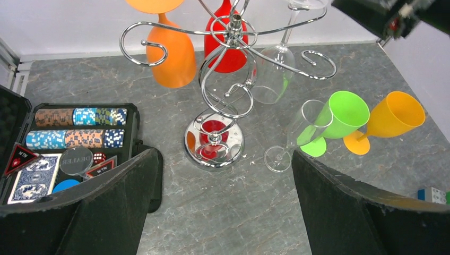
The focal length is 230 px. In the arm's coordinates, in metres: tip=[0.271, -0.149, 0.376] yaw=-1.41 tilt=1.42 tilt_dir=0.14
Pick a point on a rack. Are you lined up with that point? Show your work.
Rack: at (214, 151)
Spot straight below the gripper: (203, 228)
Gap right in the picture ≈ 0.016 m
Gap up in the picture ≈ 0.160 m
Picture right, in the arm's axes = (cos(yaw), sin(yaw)) = (cos(-1.41), sin(-1.41)) = (0.160, -0.987)
Picture up, in the arm's axes = (-sin(yaw), cos(yaw)) = (0.987, 0.160)
Move = gap right × picture right + gap up × picture up = 0.016 × (0.160, -0.987) + 0.160 × (0.987, 0.160) = (0.160, 0.010) m
Goal = tip + move = (0.271, -0.149) + (0.160, 0.010) = (0.431, -0.139) m
Length of the move = √(0.160² + 0.010²) = 0.160 m
Lined up (within 0.02 m)? 0.160 ≥ 0.02, so no
